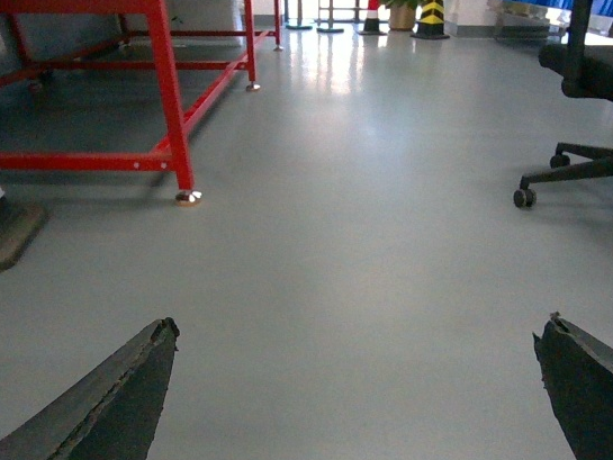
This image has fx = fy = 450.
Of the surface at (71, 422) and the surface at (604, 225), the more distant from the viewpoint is the surface at (604, 225).
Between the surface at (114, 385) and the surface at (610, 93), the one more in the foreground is the surface at (114, 385).
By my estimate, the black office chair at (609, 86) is 43.2 inches from the camera.
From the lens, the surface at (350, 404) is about 30.1 inches away.
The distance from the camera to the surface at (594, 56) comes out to 45.0 inches.
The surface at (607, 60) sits 44.1 inches from the camera.
